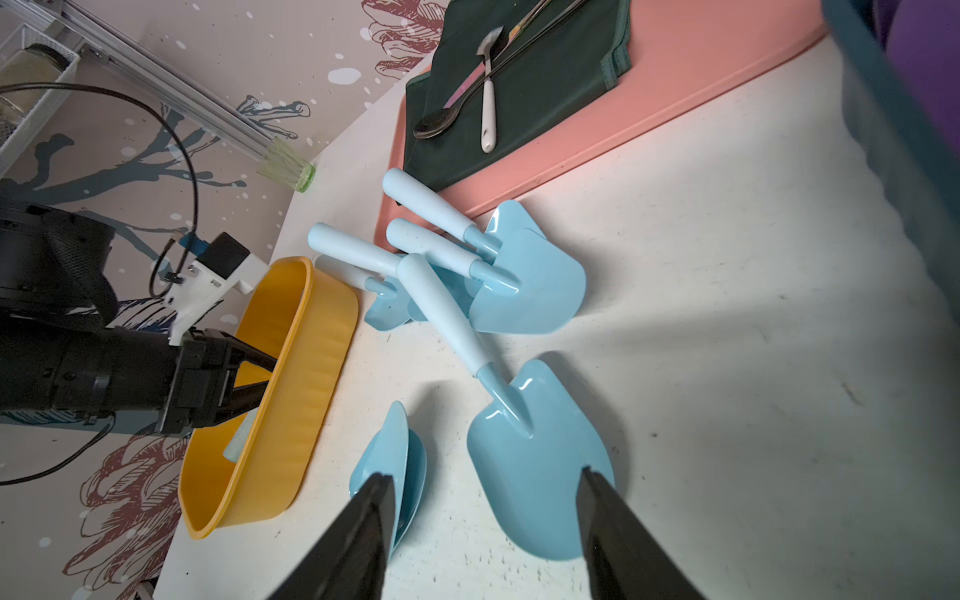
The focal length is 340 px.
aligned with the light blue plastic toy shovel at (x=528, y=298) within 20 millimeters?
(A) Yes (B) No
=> B
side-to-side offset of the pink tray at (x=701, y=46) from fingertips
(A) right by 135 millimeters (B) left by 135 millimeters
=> A
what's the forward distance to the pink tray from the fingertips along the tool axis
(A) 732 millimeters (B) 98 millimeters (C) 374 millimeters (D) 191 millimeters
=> D
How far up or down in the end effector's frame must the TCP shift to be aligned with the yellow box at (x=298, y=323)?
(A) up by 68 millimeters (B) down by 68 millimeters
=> B
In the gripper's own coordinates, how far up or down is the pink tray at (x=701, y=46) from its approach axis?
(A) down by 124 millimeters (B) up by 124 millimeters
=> B
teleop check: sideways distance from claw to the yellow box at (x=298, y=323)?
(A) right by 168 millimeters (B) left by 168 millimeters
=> B
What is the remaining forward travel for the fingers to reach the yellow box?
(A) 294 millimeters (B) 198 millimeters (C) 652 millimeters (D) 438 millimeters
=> B
